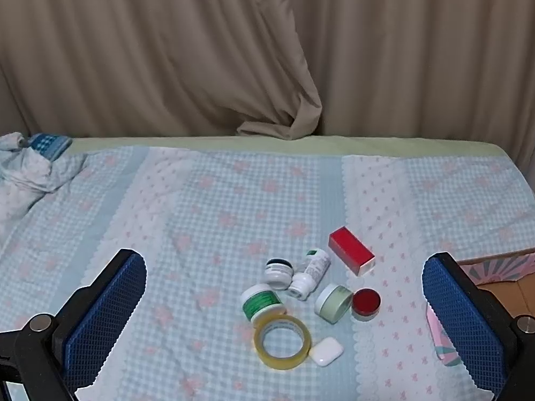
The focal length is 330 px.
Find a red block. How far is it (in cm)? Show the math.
Location: (343, 244)
Endpoints: (332, 232), (370, 270)
Apparent size = √((370 − 332)² + (270 − 232)²) = 54 px
Real size ≈ 11.3 cm
Depth = focal length × real size / apparent size = 330 × 11.3 / 54 = 69.1 cm
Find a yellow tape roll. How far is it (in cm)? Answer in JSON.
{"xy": [272, 322], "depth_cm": 53.8}
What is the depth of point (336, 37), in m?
0.892
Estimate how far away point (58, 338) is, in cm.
6.0
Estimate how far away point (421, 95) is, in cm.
99.1
